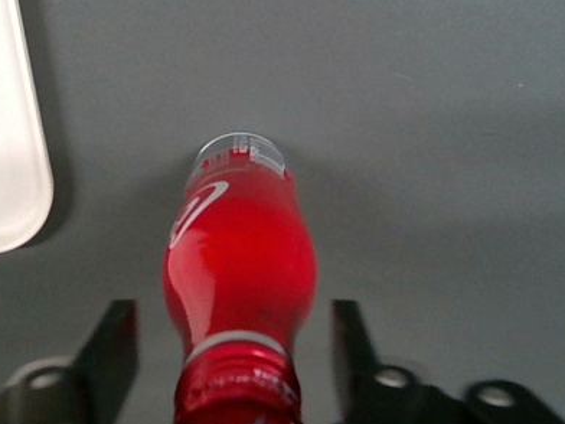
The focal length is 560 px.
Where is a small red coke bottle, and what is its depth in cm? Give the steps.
Location: (241, 260)
Edges: (169, 307), (309, 307)
Apparent size = 309 - 169 = 140 px
Real size ≈ 3.9 cm
Depth = focal length * real size / apparent size = 560 * 3.9 / 140 = 15.6 cm
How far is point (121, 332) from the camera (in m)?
0.136
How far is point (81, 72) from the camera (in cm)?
26.9
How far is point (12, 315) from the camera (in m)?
0.291
